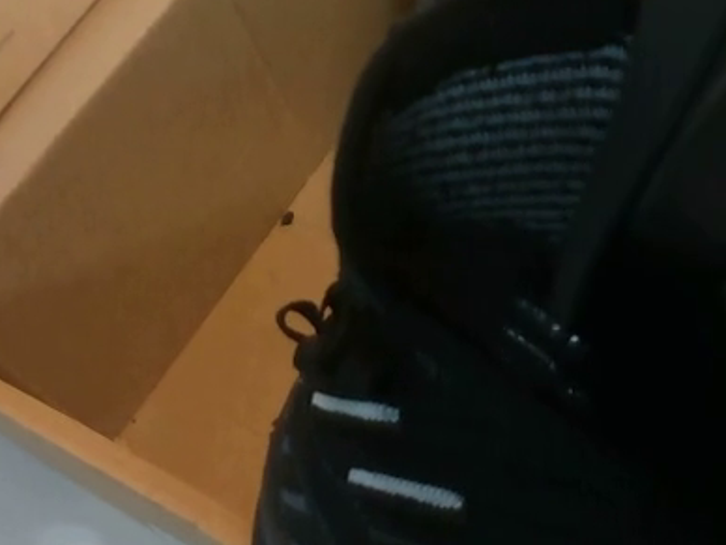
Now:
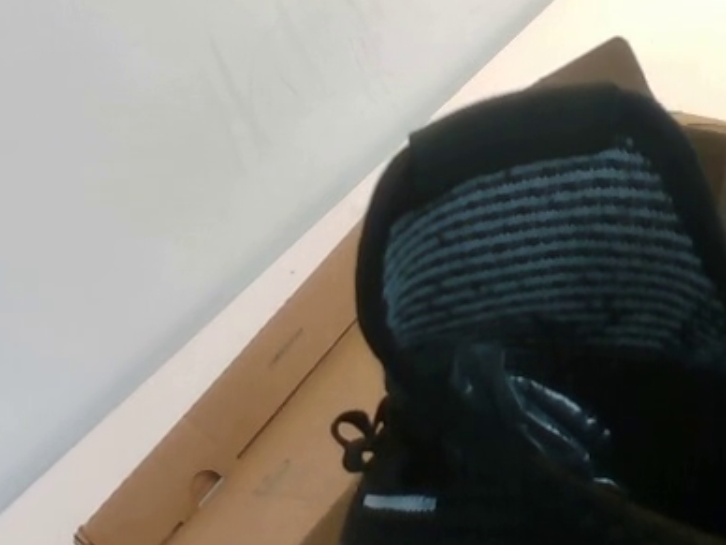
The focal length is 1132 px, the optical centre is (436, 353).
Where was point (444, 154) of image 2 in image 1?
moved
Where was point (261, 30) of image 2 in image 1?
out of view
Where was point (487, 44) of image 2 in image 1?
out of view
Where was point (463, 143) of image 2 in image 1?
moved
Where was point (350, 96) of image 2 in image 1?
out of view
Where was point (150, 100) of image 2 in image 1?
out of view
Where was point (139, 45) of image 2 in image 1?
out of view
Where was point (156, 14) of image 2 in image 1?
out of view
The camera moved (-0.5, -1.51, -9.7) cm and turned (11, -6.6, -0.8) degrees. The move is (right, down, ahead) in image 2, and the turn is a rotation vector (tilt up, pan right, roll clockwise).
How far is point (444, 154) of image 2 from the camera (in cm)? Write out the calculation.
In image 1: it moved, so can't triangulate
Estimated depth: about 16.0 cm
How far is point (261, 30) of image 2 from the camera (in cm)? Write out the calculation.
In image 1: out of view, so can't triangulate
Estimated depth: about 72.5 cm
